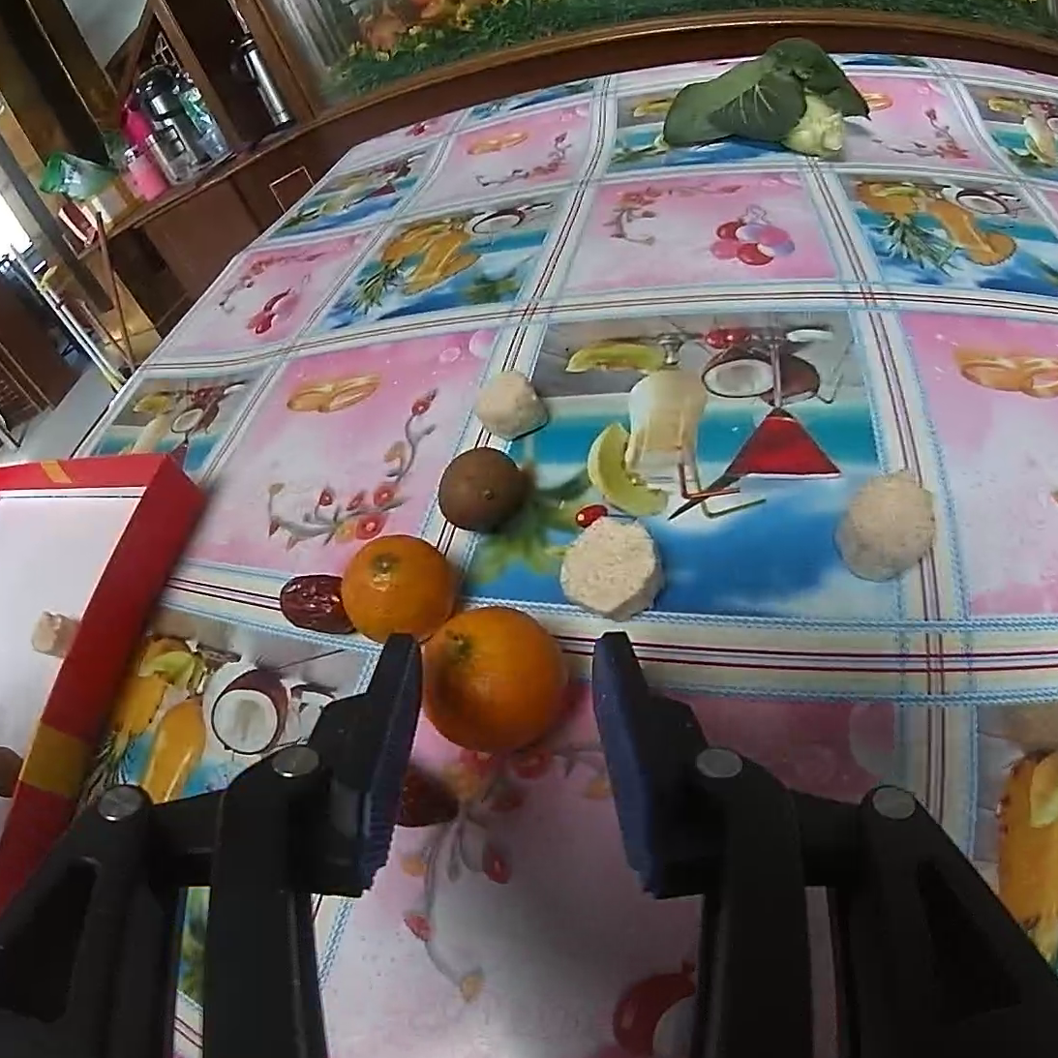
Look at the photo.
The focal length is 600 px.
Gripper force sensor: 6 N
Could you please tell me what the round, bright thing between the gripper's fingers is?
It is an orange citrus fruit.

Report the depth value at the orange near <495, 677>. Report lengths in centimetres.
approximately 12.3 centimetres

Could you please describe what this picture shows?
A two-fingered gripper reaches over a table with a colourful patterned tablecloth, where citrus fruits, wrinkled dark red fruits, a brown round item, pale chunks and a leafy green vegetable are laid out near a red-edged box.

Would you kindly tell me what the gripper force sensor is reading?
6 N

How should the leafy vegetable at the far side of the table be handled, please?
Grip it gently by its firm, pale stem so the leaves don't tear.

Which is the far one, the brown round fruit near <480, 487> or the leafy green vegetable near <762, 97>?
the leafy green vegetable

